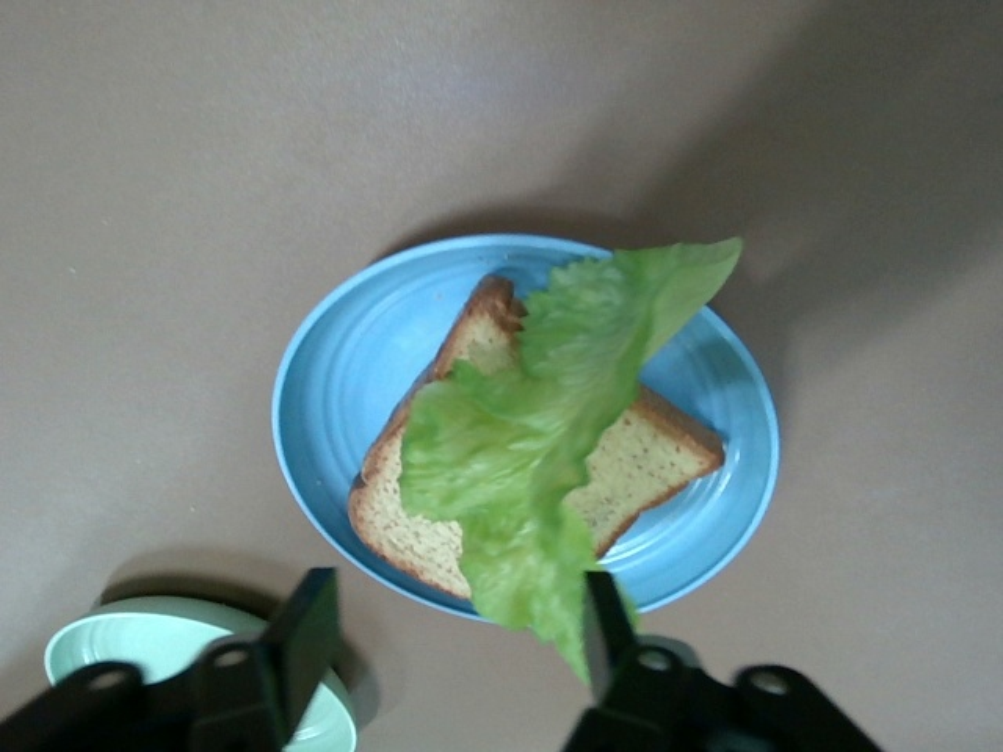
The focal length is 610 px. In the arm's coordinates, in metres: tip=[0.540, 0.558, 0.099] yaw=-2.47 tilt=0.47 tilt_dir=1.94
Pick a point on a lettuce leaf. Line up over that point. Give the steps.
Lettuce leaf: at (499, 442)
Going straight down, the gripper lands at: (486, 506)
Error right in the picture ≈ 0.003 m
Error up in the picture ≈ 0.021 m
Picture right, in the arm's axes = (cos(yaw), sin(yaw)) = (cos(-2.47), sin(-2.47)) = (-0.783, -0.622)
Picture up, in the arm's axes = (-sin(yaw), cos(yaw)) = (0.622, -0.783)
Move = error right × picture right + error up × picture up = 0.003 × (-0.783, -0.622) + 0.021 × (0.622, -0.783) = (0.011, -0.018) m
Target = tip + move = (0.540, 0.558) + (0.011, -0.018) = (0.551, 0.540) m
Distance to move = √(0.011² + (-0.018)²) = 0.021 m
Already lined up (within 0.02 m)? 0.021 ≥ 0.02, so no
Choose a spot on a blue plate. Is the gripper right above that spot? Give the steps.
Blue plate: at (364, 345)
Going straight down, the gripper lands at: (486, 506)
Error right in the picture ≈ -0.058 m
Error up in the picture ≈ 0.022 m
Picture right, in the arm's axes = (cos(yaw), sin(yaw)) = (cos(-2.47), sin(-2.47)) = (-0.783, -0.622)
Picture up, in the arm's axes = (-sin(yaw), cos(yaw)) = (0.622, -0.783)
Move = error right × picture right + error up × picture up = -0.058 × (-0.783, -0.622) + 0.022 × (0.622, -0.783) = (0.059, 0.019) m
Target = tip + move = (0.540, 0.558) + (0.059, 0.019) = (0.599, 0.577) m
Distance to move = √(0.059² + 0.019²) = 0.062 m
Lined up (within 0.02 m)? 0.062 ≥ 0.02, so no
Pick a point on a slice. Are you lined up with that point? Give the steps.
Slice: at (655, 450)
Going straight down, the gripper lands at: (486, 506)
Error right in the picture ≈ 0.056 m
Error up in the picture ≈ -0.006 m, after correcting for the viewing angle (in raw pixels, the point is above the landing spot)
Picture right, in the arm's axes = (cos(yaw), sin(yaw)) = (cos(-2.47), sin(-2.47)) = (-0.783, -0.622)
Picture up, in the arm's axes = (-sin(yaw), cos(yaw)) = (0.622, -0.783)
Move = error right × picture right + error up × picture up = 0.056 × (-0.783, -0.622) + (-0.006) × (0.622, -0.783) = (-0.048, -0.030) m
Target = tip + move = (0.540, 0.558) + (-0.048, -0.030) = (0.492, 0.528) m
Distance to move = √((-0.048)² + (-0.030)²) = 0.057 m
Lined up (within 0.02 m)? 0.057 ≥ 0.02, so no
